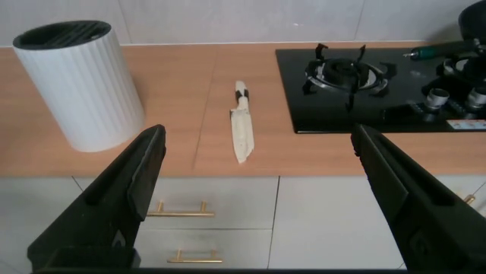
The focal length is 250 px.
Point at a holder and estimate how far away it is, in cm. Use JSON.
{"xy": [82, 84], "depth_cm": 38.3}
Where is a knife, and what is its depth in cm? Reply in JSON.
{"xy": [242, 131], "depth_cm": 48.7}
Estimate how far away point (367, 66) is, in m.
0.670
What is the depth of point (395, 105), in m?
0.567
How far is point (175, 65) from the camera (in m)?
0.733
